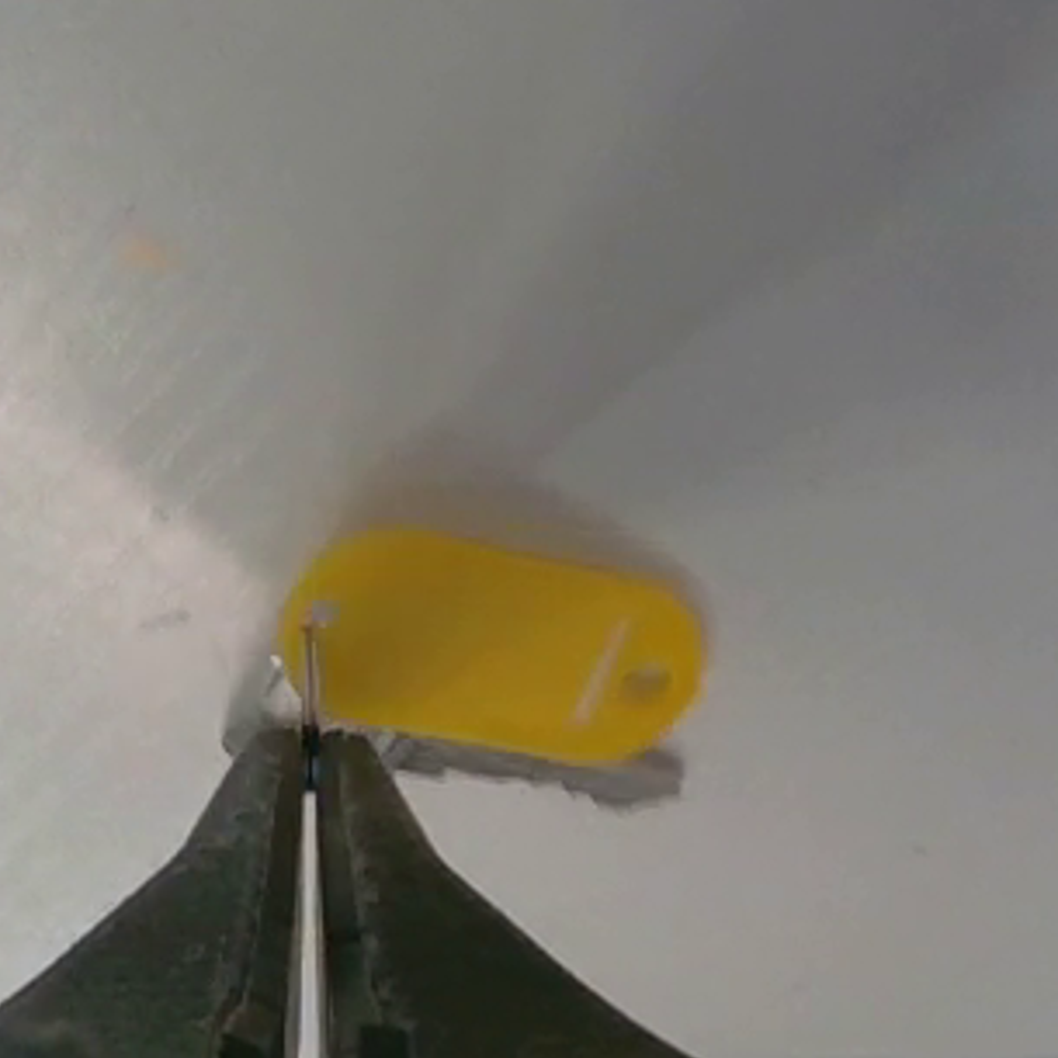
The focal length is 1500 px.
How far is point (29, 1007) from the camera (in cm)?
8.2
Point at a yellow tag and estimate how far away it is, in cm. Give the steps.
Location: (511, 653)
Edges: (285, 609), (698, 684)
Apparent size = √((698 − 285)² + (684 − 609)²) = 420 px
Physical size ≈ 4.7 cm
Depth = focal length × physical size ÷ apparent size = 1500 × 4.7 ÷ 420 = 16.8 cm
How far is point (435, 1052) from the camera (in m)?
0.073
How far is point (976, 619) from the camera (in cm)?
16.4
